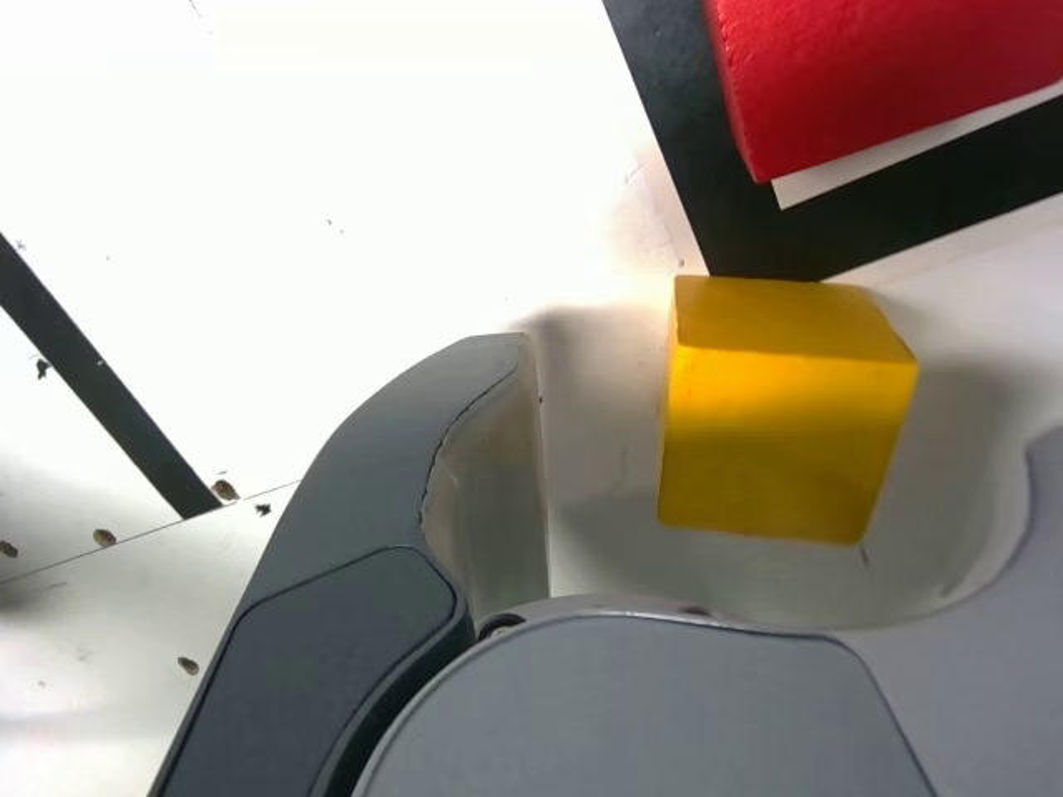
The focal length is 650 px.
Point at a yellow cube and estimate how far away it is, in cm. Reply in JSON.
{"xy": [791, 377], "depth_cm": 11.0}
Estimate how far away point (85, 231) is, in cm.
17.3
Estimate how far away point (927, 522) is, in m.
0.164
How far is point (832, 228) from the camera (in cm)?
13.5
